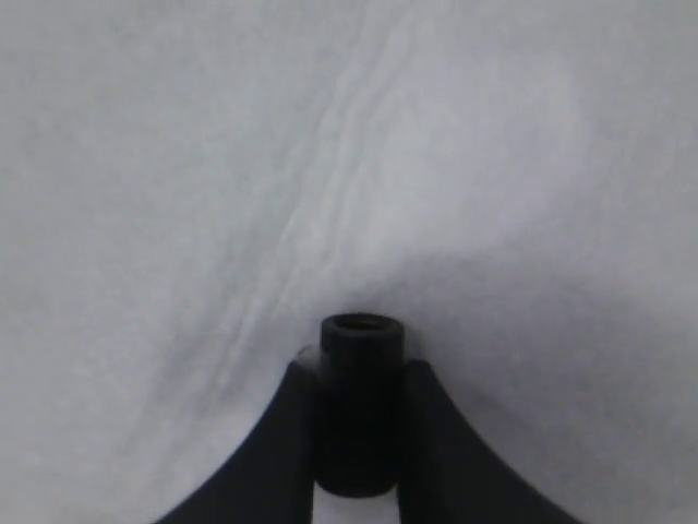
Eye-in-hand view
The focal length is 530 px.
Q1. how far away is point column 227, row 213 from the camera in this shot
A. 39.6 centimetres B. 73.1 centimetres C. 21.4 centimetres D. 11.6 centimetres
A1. D

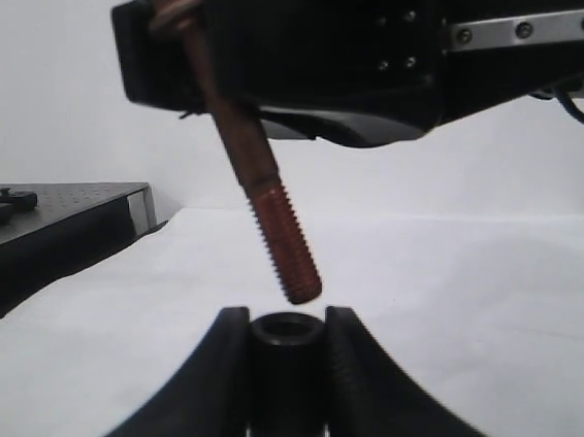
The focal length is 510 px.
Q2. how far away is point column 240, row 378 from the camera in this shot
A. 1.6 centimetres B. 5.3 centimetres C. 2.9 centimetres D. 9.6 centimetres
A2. D

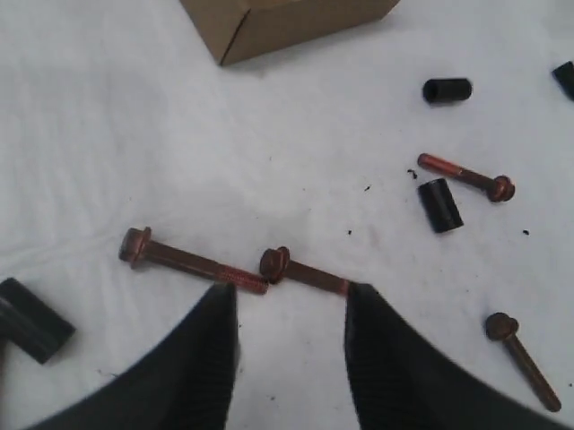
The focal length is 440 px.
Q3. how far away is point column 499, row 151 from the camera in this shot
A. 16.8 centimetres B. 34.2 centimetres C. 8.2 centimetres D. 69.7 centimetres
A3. B

